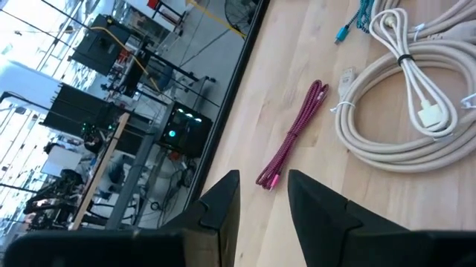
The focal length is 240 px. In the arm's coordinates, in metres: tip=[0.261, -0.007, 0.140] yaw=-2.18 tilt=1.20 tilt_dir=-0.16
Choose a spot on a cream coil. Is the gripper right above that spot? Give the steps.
Cream coil: pixel (402, 111)
Going straight down, the gripper lands at: (401, 238)
Error right in the picture ≈ 0.043 m
Error up in the picture ≈ 0.111 m
Picture right, in the arm's axes = (cos(yaw), sin(yaw)) = (cos(-2.18), sin(-2.18)) = (-0.572, -0.820)
Picture up, in the arm's axes = (-sin(yaw), cos(yaw)) = (0.820, -0.572)
Move = error right × picture right + error up × picture up = 0.043 × (-0.572, -0.820) + 0.111 × (0.820, -0.572) = (0.066, -0.099) m
New position = tip + move = (0.261, -0.007) + (0.066, -0.099) = (0.327, -0.106) m
Length of the move = √(0.066² + (-0.099)²) = 0.119 m
Lined up (within 0.02 m)? 0.119 ≥ 0.02, so no
